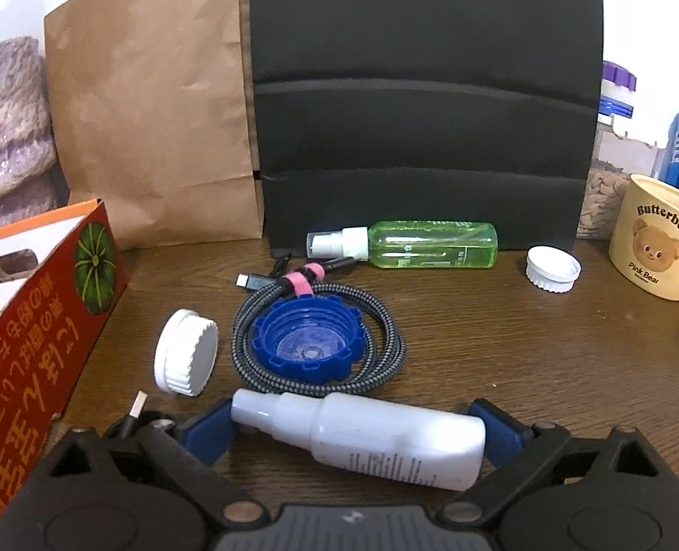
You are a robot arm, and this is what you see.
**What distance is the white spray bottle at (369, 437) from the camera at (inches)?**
4in

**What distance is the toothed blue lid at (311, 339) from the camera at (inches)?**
7in

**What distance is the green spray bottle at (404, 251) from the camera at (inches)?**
10in

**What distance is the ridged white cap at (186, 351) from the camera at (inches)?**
6in

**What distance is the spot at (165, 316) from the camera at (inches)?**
9in

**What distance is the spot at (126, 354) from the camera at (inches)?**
8in

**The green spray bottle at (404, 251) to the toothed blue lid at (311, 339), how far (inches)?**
4in

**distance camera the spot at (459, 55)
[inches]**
8in

